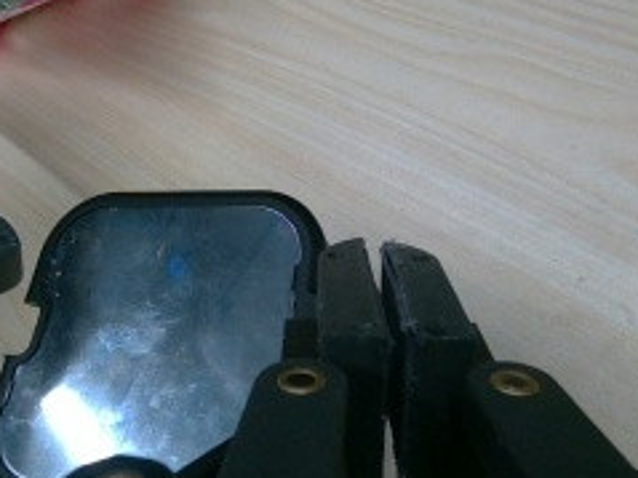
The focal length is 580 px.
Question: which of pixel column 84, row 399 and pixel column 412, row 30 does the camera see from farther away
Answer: Pixel column 412, row 30.

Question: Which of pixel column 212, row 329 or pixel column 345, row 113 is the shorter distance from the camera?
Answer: Pixel column 212, row 329.

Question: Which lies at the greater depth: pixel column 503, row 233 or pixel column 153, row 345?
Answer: Pixel column 503, row 233.

